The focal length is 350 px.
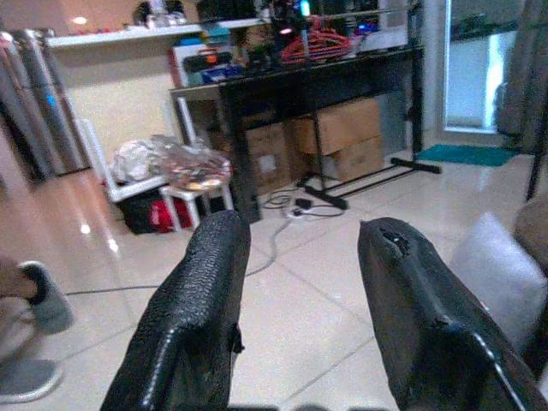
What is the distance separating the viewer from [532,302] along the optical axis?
1.817 feet

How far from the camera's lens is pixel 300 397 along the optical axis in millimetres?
824

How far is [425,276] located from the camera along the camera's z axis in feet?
0.219

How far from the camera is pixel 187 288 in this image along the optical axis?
0.208ft

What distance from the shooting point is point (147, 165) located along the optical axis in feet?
5.944

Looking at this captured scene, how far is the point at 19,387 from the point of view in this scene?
0.935 meters

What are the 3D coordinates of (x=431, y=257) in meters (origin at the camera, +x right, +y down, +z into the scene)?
(0.031, 0.011, 0.072)

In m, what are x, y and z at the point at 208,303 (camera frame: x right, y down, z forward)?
(-0.013, 0.017, 0.061)

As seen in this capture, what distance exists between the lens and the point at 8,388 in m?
0.940

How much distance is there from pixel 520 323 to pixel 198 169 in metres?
1.306

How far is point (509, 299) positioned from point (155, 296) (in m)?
0.642

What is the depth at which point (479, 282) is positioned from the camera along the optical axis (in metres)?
0.610

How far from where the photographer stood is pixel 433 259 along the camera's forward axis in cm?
7.2

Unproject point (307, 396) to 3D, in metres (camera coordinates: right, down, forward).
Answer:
(0.067, 0.451, 0.826)
